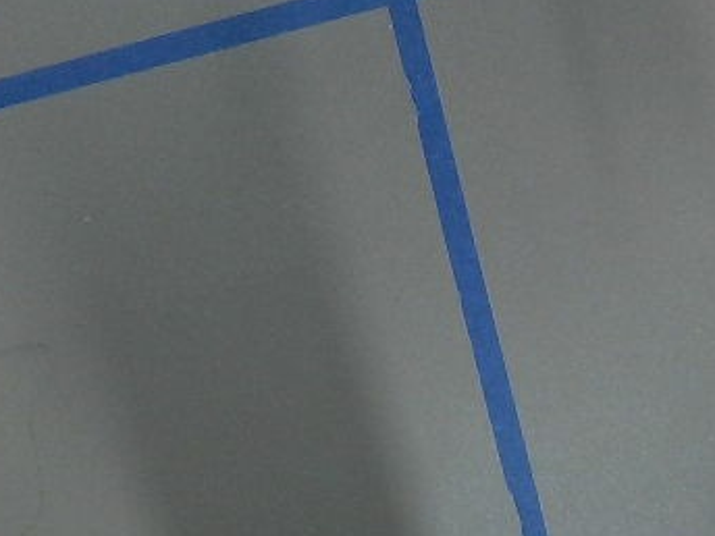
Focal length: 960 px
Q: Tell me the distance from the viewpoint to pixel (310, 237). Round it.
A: 0.34m
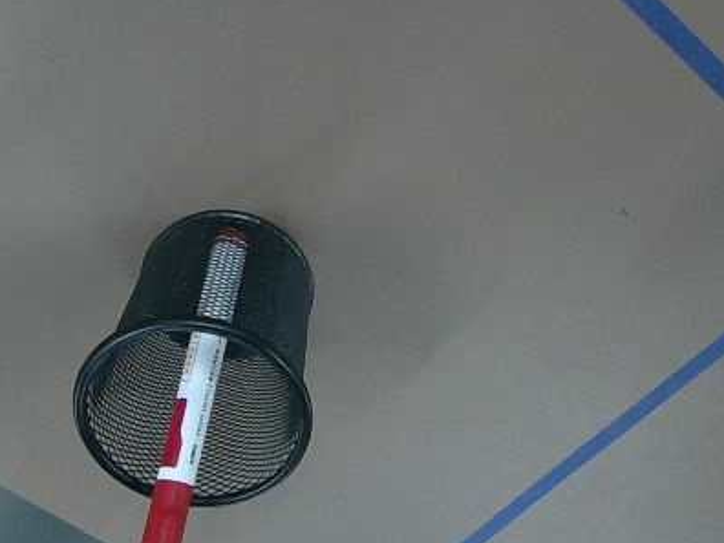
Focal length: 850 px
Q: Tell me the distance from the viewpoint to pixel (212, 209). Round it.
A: 0.39m
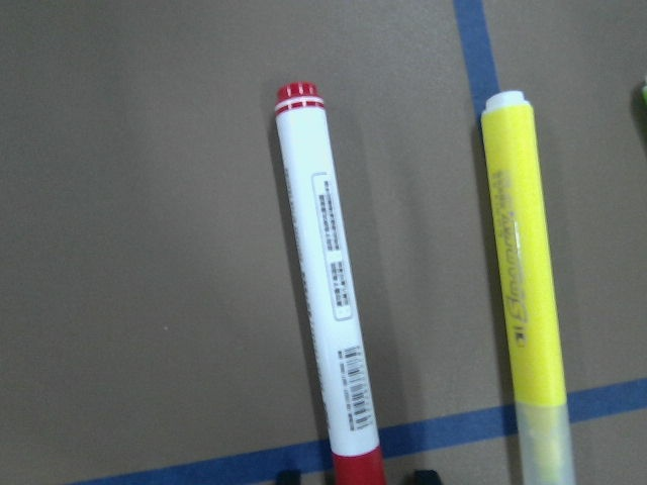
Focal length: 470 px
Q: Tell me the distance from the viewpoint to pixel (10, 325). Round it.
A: 0.15m
